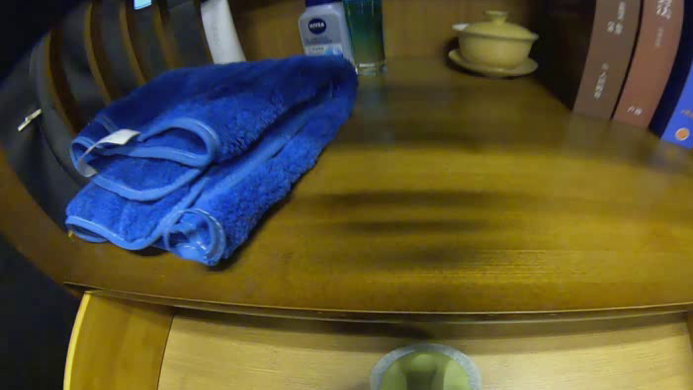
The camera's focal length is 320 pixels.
whats closer to the camera the saucer near (492, 71) or the folded blue towel near (214, 150)
The folded blue towel sits closer.
Which is at less depth: pixel (481, 345) or the countertop near (472, 200)?
the countertop near (472, 200)
Determine whether pixel (567, 57) is located at a distance greater than 13 cm from the camera.
Yes
Find the distance between pixel (287, 293) and the camera. [centimeters]
Around 12.6 cm.
What's the distance to pixel (599, 153) from the camera position in centimeters?
It's 16.6 cm away.
Under 20 cm from the camera, pixel (159, 185)?
Yes
